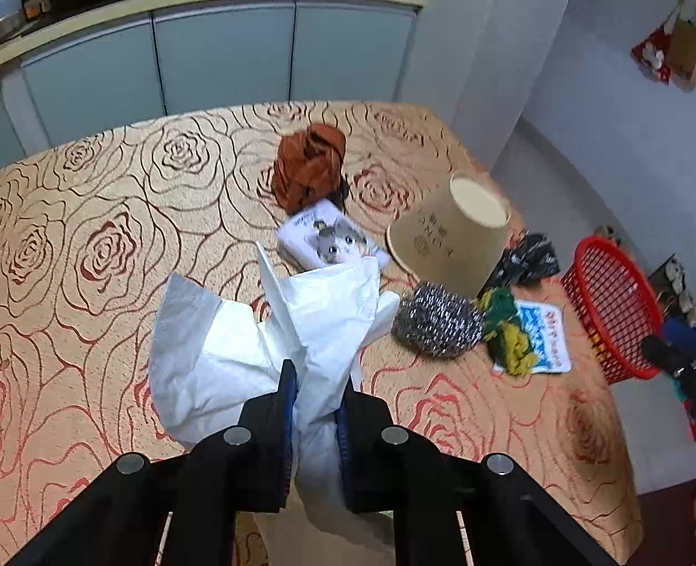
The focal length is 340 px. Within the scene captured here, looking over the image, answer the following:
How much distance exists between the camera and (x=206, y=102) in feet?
2.598

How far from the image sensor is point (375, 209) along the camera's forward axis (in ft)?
1.022

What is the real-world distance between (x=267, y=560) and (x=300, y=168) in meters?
0.267

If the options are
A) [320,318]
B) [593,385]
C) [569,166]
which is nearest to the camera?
[320,318]

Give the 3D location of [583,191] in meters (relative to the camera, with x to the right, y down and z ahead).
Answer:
(1.481, -0.564, 1.714)

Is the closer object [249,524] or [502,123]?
[249,524]

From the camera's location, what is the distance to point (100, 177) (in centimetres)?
28.1

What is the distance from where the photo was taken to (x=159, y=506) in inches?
2.27

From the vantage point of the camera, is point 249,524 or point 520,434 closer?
point 249,524

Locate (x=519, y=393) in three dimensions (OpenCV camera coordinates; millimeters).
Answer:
(138, 86, 238)

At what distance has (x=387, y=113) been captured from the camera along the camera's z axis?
1.380ft

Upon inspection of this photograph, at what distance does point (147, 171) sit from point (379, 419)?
0.333 metres

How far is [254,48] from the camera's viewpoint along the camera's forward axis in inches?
28.36

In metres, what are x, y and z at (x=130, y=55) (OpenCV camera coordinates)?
(-0.508, -0.564, 0.571)

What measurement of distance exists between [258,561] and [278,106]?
45.3 centimetres

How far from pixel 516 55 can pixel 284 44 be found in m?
0.643

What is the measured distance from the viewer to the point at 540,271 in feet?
0.891

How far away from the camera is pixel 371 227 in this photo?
0.298 metres

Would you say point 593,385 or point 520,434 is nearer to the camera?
point 520,434

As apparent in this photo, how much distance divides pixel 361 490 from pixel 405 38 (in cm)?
114.0

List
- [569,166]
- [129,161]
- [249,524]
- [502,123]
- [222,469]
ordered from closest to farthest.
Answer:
[222,469]
[249,524]
[129,161]
[502,123]
[569,166]

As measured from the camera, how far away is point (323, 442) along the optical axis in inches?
3.98

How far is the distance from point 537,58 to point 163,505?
117.3cm
